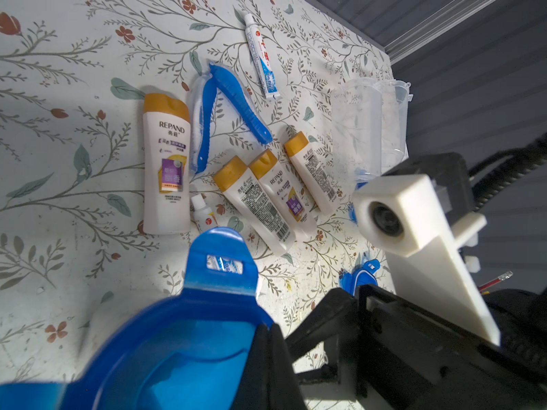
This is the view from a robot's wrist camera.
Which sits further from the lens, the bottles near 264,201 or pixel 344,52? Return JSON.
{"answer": "pixel 344,52"}
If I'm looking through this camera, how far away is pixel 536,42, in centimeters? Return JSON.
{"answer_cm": 48}
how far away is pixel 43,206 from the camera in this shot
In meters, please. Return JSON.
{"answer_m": 0.16}
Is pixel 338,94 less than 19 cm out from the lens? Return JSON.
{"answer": false}
